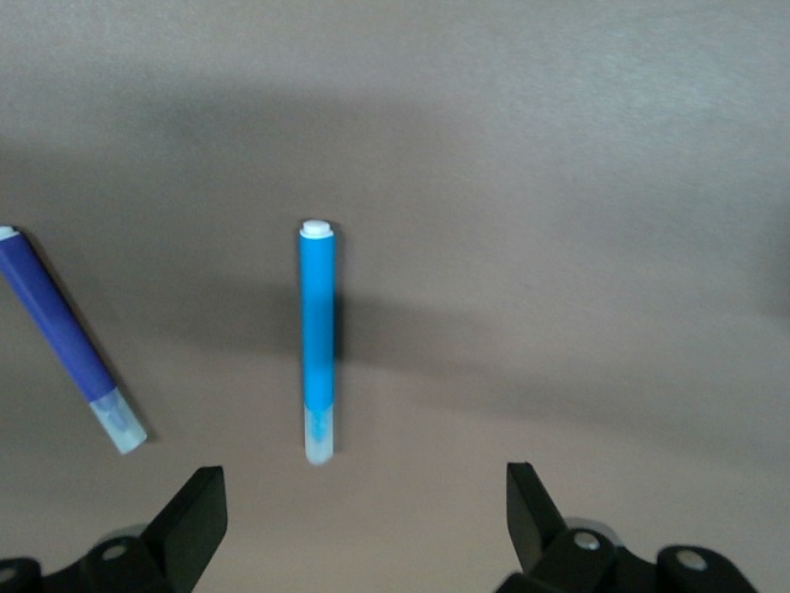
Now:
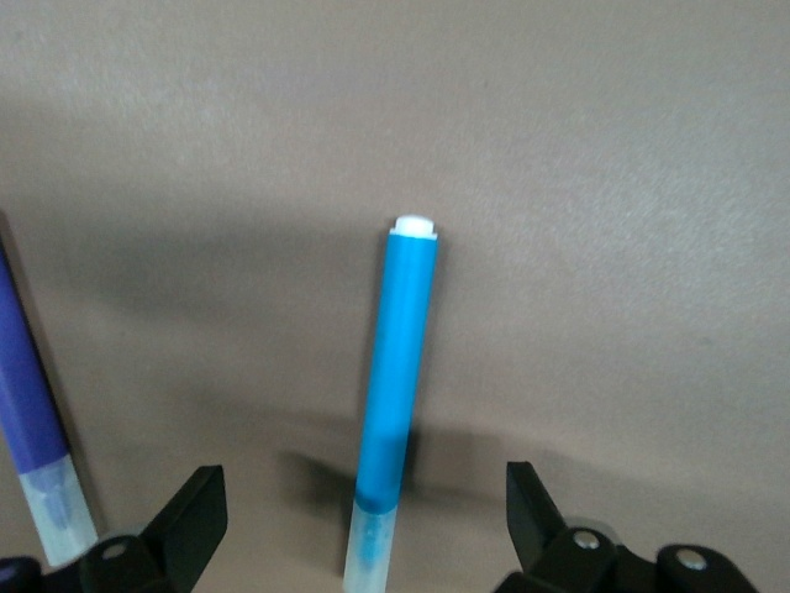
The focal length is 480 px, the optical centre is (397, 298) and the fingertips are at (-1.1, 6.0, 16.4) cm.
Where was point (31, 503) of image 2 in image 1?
[100, 419]
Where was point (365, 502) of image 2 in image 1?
[311, 406]
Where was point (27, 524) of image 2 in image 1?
[100, 429]
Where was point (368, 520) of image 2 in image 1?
[314, 414]
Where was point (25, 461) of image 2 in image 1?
[91, 395]
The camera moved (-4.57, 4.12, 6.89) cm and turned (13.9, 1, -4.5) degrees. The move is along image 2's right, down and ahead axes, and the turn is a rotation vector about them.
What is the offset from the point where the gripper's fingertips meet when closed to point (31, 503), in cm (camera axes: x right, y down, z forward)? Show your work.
Same point in image 1: (100, 419)
Lens distortion: small
Corrected for the turn = (100, 419) rotated by (-13.9, -1, 4.5) degrees = (46, 528)
Shift in y = 528 − 503 = 25 px
Pixels from centre = 528 − 298 = 230 px
Depth = (focal length × move down − pixels from centre × move ahead) ÷ shift = (480 × 4.12 − 230 × 6.89) ÷ 25 = (1977.6 − 1584.7) ÷ 25 = 392.9 ÷ 25 = 15.7 cm
Right of the camera ≈ -12.2 cm
Down from the camera ≈ 6.8 cm
Offset = (right, down, depth) − fingertips = (-12.2, 6.8, 15.7) − (-1.1, 6.0, 16.4) = (-11.1, 0.8, -0.7) cm
Between the fingers? no
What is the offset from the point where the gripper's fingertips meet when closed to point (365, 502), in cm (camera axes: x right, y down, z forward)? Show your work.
Same point in image 1: (311, 406)
Lens distortion: small
Corrected for the turn = (311, 406) rotated by (-13.9, -1, 4.5) degrees = (280, 530)
Shift in x = 280 − 365 = -85 px
Pixels from centre = 280 − 397 = -117 px
Depth = (focal length × move right − pixels from centre × move ahead) ÷ shift = (480 × (-4.57) − (-117) × 6.89) ÷ (-85) = (-2193.6 − (-806.13)) ÷ (-85) = -1387.47 ÷ (-85) = 16.3 cm
Right of the camera = (x − centre x) × depth ÷ focal length = (365 − 397) × 16.3 ÷ 480 = -1.1 cm
Down from the camera = (y − centre y) × depth ÷ focal length = (502 − 298) × 16.3 ÷ 480 = 6.9 cm
Offset = (right, down, depth) − fingertips = (-1.1, 6.9, 16.3) − (-1.1, 6.0, 16.4) = (0.0, 0.9, -0.1) cm
Between the fingers? yes
